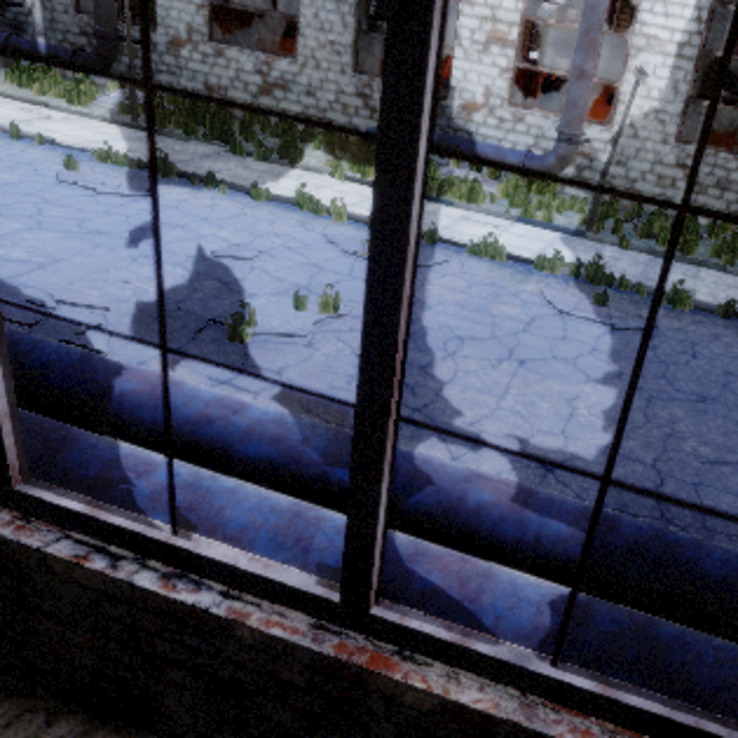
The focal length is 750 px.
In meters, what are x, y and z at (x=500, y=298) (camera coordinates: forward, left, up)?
(11.57, -2.08, 1.04)

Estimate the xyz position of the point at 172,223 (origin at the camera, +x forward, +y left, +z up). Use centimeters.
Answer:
(1310, 298, 221)

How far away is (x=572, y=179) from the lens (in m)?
20.2

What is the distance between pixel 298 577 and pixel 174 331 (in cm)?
703

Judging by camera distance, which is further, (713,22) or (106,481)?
(713,22)

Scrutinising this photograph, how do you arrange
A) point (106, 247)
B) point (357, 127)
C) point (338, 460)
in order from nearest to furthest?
point (338, 460), point (106, 247), point (357, 127)

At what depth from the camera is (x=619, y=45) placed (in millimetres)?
35038

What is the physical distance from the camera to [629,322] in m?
11.2

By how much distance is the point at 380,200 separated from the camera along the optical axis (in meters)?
1.78

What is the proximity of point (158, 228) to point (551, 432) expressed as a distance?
7683 millimetres

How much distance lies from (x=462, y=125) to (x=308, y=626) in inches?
803

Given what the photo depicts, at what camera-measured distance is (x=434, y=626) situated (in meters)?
2.19

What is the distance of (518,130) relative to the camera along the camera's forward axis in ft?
67.2

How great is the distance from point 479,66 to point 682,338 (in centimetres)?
1220

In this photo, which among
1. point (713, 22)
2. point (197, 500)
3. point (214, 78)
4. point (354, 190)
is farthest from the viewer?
point (713, 22)

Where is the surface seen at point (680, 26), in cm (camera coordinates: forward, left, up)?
(1799, -754, 808)

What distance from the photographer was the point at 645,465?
23.7 ft

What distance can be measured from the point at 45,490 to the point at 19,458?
0.13 metres

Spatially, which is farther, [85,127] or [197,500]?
[85,127]

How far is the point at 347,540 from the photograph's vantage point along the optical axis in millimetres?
2173

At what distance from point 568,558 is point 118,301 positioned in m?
7.17

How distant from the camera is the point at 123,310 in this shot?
9428 millimetres

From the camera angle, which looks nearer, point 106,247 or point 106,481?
point 106,481
